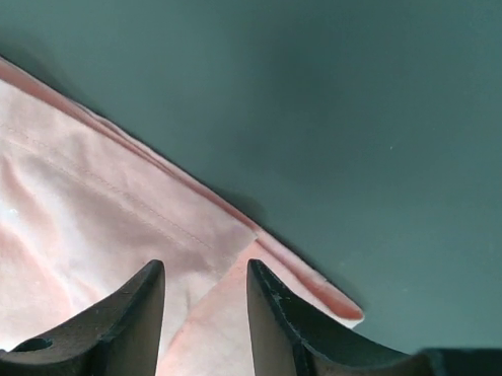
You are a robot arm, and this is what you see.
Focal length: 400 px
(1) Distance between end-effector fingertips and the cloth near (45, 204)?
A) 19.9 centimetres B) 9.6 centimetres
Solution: B
